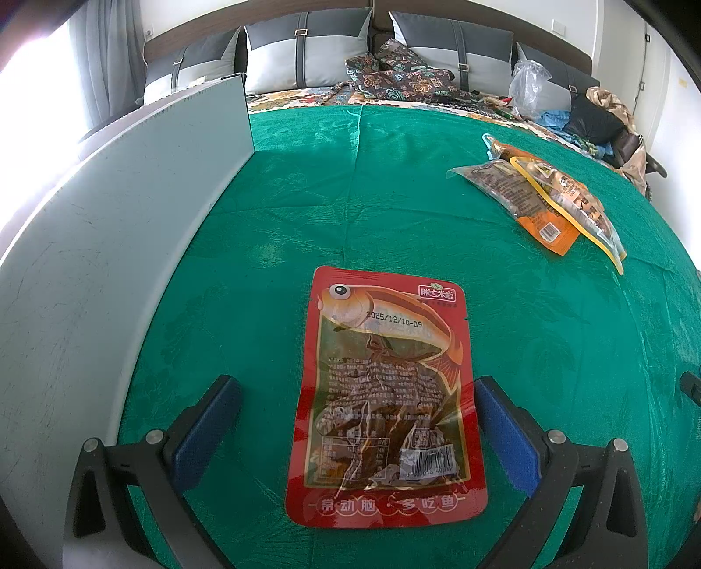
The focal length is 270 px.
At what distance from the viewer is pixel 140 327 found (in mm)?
121

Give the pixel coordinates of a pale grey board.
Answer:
(109,245)

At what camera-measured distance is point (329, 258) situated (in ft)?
0.52

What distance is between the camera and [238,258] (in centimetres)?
15.9

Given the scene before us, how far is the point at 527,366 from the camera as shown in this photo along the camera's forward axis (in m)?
0.11

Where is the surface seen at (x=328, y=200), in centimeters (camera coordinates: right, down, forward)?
(-1.9, -7.6, 19.4)

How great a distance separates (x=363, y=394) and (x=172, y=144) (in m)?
0.19

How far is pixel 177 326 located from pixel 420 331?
0.13 meters

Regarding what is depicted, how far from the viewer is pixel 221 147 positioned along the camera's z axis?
192 millimetres

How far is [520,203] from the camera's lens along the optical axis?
19.0 centimetres

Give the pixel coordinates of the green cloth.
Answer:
(438, 228)

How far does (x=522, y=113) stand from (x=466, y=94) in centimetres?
39.0

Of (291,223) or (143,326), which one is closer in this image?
(143,326)

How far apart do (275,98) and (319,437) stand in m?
1.07

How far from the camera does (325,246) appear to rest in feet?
0.54

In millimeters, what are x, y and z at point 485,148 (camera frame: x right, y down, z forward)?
(173, -200, 281)

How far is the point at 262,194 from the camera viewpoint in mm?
203

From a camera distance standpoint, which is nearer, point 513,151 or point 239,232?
point 239,232

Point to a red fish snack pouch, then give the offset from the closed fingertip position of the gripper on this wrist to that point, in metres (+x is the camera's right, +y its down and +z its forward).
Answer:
[385,394], offset (0.012, -0.001, -0.037)

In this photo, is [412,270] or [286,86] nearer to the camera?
[412,270]
